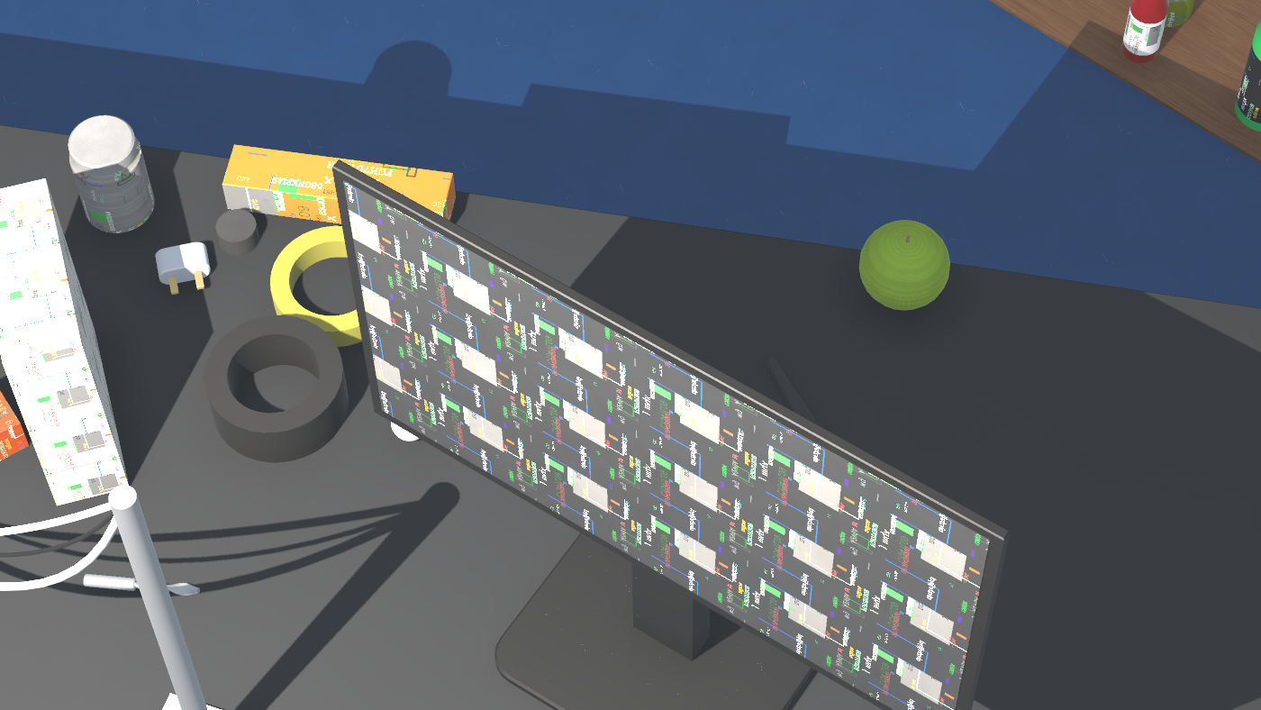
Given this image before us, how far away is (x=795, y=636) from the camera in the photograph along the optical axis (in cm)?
199.7

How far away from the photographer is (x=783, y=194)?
10.894 feet

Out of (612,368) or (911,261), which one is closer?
(612,368)

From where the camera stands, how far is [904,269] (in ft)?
7.540

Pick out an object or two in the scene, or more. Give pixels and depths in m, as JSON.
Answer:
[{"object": "cap", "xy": [237, 232], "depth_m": 2.378}, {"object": "monitor", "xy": [664, 493], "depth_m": 1.947}]

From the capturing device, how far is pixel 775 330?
2.344 m

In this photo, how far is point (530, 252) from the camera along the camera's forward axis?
238.9 centimetres

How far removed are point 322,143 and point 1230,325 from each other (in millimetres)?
1372

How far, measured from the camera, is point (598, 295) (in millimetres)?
2365

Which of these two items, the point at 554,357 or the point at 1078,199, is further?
the point at 1078,199

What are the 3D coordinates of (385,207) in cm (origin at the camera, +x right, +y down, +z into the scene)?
(-16.5, -9.9, 186.9)

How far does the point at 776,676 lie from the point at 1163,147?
1394 millimetres

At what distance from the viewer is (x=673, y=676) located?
7.095ft

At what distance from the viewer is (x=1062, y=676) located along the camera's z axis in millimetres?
2170

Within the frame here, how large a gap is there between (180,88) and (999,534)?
1.921m

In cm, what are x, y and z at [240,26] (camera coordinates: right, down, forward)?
(-48.7, -41.0, 346.7)

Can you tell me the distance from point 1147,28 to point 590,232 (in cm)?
119.7

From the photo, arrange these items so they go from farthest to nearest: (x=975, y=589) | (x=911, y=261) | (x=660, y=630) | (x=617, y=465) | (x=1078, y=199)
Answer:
(x=1078, y=199) > (x=911, y=261) > (x=660, y=630) > (x=617, y=465) > (x=975, y=589)
